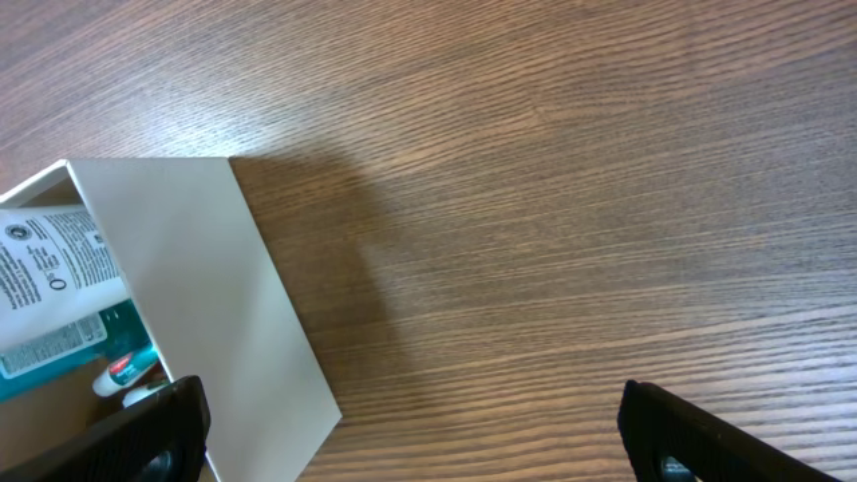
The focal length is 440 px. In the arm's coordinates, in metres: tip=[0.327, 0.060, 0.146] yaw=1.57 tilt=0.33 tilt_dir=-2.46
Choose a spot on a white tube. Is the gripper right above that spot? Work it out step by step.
White tube: at (60, 281)
Spot straight below the gripper: (484, 254)
Offset right in the image: about -0.172 m
Offset up in the image: about 0.001 m
Image right, in the arm's axes = (cos(yaw), sin(yaw)) = (cos(1.57), sin(1.57)) = (0.001, 1.000)
Image up, in the arm's axes = (-sin(yaw), cos(yaw)) = (-1.000, 0.001)
Move = offset right * image right + offset up * image up = -0.172 * (0.001, 1.000) + 0.001 * (-1.000, 0.001) = (-0.001, -0.172) m
Goal = tip + move = (0.327, 0.060) + (-0.001, -0.172) = (0.326, -0.112) m
Length of the move = sqrt((-0.001)^2 + (-0.172)^2) = 0.172 m
Lined up (within 0.02 m)? 0.172 >= 0.02, so no
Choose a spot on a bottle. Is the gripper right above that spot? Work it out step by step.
Bottle: at (109, 334)
Spot straight below the gripper: (484, 254)
Offset right in the image: about -0.229 m
Offset up in the image: about -0.054 m
Image right, in the arm's axes = (cos(yaw), sin(yaw)) = (cos(1.57), sin(1.57)) = (0.001, 1.000)
Image up, in the arm's axes = (-sin(yaw), cos(yaw)) = (-1.000, 0.001)
Move = offset right * image right + offset up * image up = -0.229 * (0.001, 1.000) + (-0.054) * (-1.000, 0.001) = (0.054, -0.229) m
Goal = tip + move = (0.327, 0.060) + (0.054, -0.229) = (0.381, -0.169) m
Length of the move = sqrt(0.054^2 + (-0.229)^2) = 0.235 m
Lined up (within 0.02 m)? 0.235 >= 0.02, so no
